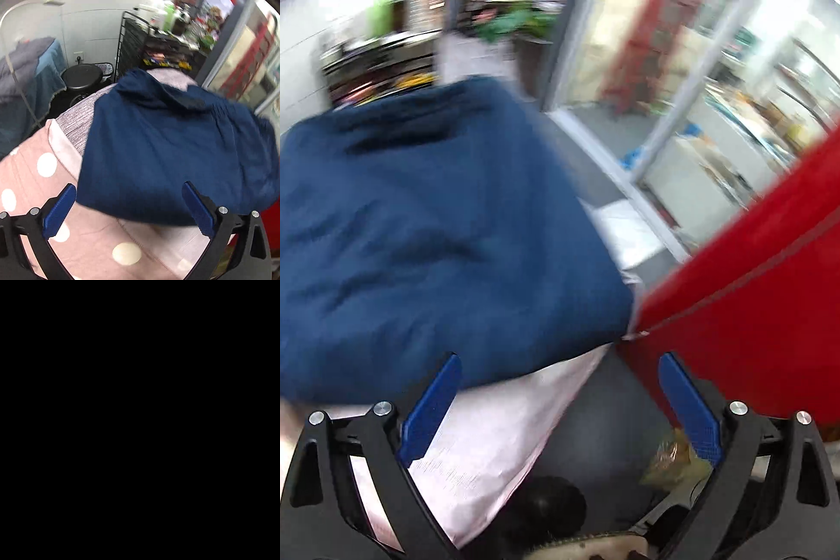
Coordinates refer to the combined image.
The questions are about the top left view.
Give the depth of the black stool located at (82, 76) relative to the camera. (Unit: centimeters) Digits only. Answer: 79.4
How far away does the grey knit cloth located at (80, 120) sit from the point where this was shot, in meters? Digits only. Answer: 0.363
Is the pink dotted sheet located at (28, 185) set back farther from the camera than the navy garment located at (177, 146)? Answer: yes
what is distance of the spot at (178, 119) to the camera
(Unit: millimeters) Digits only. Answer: 238
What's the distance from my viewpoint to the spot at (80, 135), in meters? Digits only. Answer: 0.347
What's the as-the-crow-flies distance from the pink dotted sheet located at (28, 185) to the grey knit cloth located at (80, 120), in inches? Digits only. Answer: 10.0
